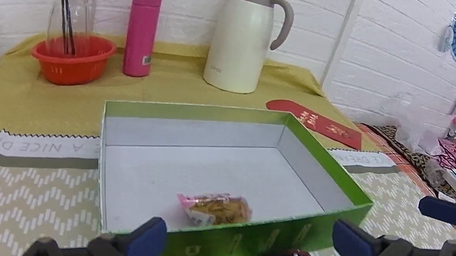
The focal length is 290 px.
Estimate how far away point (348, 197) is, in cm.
33.9
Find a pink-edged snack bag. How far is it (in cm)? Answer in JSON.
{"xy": [214, 208], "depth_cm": 26.3}
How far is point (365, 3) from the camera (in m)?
0.74
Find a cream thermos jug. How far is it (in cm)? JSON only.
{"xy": [248, 36], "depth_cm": 58.7}
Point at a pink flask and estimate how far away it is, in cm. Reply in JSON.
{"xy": [141, 30], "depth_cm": 52.7}
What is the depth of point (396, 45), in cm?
86.7
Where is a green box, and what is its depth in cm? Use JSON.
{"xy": [265, 237], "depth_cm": 25.1}
